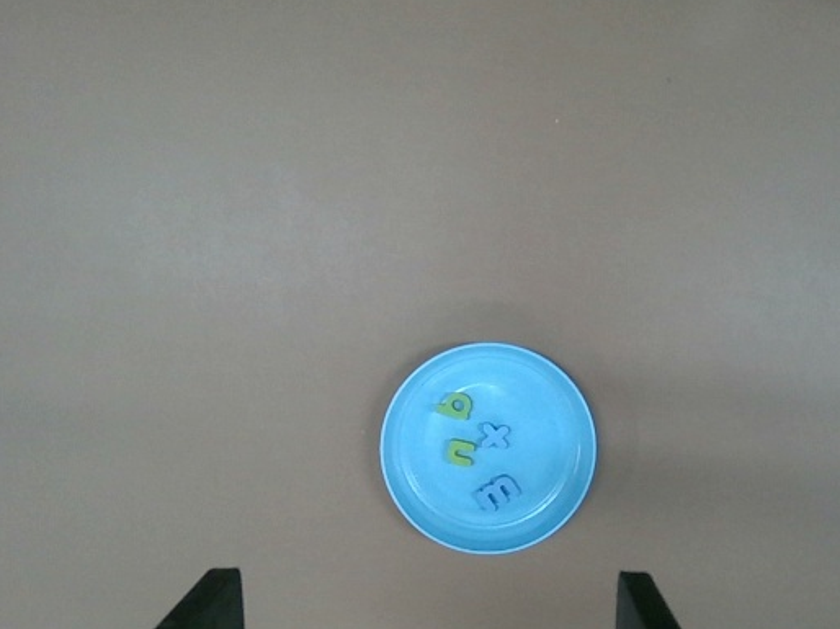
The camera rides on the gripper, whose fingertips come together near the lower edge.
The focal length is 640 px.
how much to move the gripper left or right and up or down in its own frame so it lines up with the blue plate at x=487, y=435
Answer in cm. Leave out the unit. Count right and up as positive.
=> (2.7, -4.1)
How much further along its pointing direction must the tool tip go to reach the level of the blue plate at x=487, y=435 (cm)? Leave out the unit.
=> 44.1
